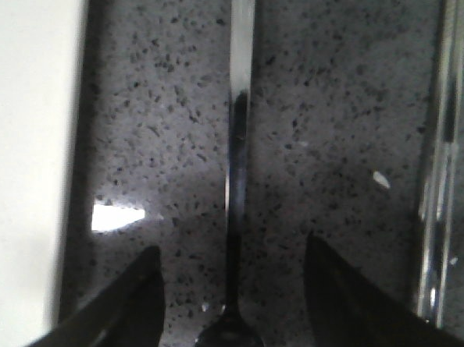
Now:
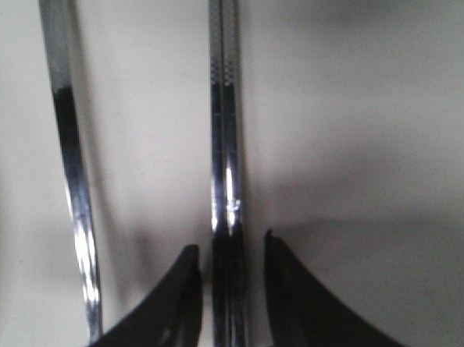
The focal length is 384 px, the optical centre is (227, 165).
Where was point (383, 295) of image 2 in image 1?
out of view
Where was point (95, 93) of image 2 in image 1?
out of view
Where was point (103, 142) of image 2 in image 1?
out of view
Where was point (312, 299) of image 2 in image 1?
on the gripper
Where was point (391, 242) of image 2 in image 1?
out of view
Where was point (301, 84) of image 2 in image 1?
out of view
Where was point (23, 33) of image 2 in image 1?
out of view
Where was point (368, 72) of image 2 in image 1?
out of view
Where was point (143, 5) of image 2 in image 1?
out of view
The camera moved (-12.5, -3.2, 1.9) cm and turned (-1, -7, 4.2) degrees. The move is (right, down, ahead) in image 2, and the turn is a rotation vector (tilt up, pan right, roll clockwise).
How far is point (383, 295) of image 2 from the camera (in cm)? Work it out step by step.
In image 1: out of view, so can't triangulate
Estimated depth ≈ 12.2 cm
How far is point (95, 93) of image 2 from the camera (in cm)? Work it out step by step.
In image 1: out of view, so can't triangulate
Estimated depth ≈ 12.3 cm
